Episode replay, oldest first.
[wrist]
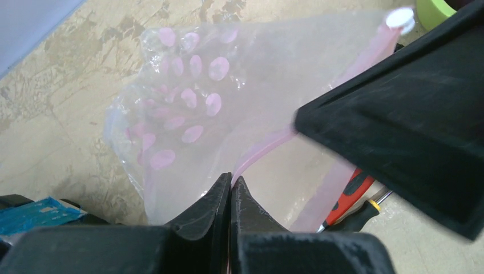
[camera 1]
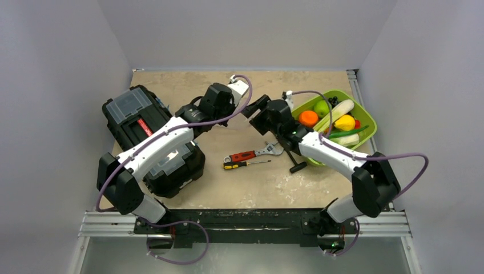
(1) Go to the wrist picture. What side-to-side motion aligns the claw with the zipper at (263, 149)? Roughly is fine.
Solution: It's 3 cm to the right.
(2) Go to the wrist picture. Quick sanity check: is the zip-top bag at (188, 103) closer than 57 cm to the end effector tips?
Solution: Yes.
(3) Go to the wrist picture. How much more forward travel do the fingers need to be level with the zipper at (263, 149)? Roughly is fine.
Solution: Around 14 cm to go.
